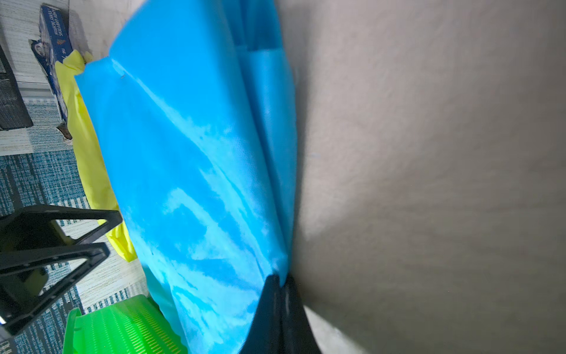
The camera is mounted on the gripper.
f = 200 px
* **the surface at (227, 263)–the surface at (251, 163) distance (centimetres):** 7
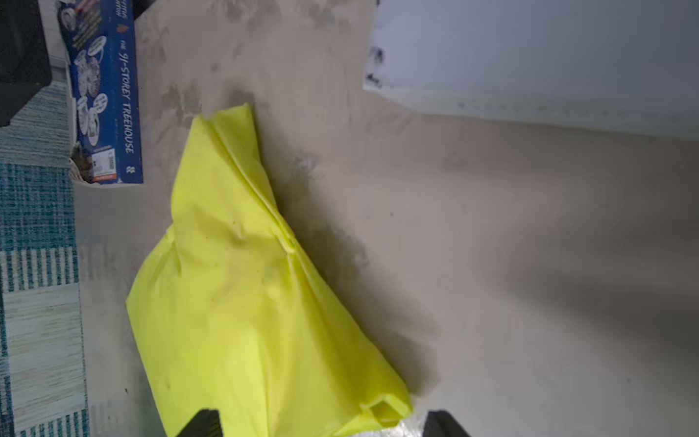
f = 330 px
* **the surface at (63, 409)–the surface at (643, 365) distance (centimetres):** 89
